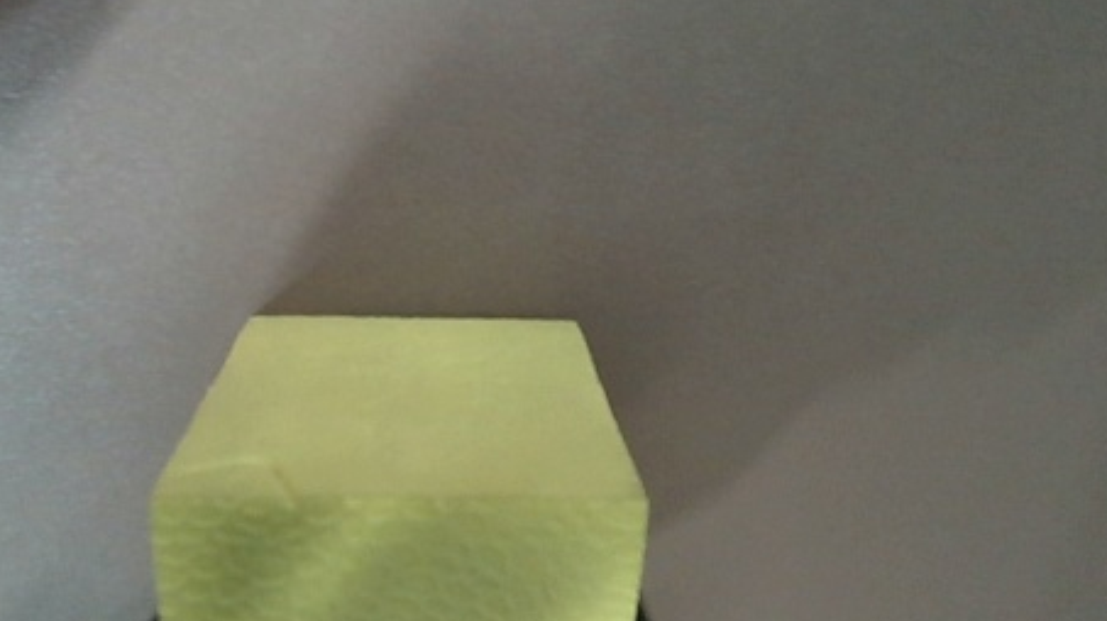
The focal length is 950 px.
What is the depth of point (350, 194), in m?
0.164
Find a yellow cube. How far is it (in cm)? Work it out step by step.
Position in the image: (401, 517)
Edges: (160, 594), (637, 590)
Apparent span = √((637 - 160)² + (594 - 590)²) = 477 px
Actual span ≈ 6.0 cm
Depth = focal length · actual span / apparent span = 950 · 6.0 / 477 = 11.9 cm
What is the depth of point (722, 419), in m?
0.182
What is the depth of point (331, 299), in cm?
17.0
